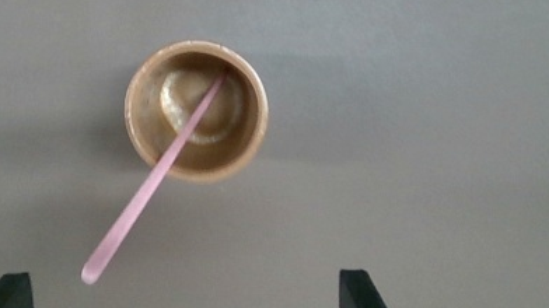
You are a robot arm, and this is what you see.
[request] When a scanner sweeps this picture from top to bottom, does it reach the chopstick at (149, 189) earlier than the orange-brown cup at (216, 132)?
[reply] no
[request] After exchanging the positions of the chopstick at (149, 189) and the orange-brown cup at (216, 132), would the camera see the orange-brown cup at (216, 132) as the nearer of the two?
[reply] yes
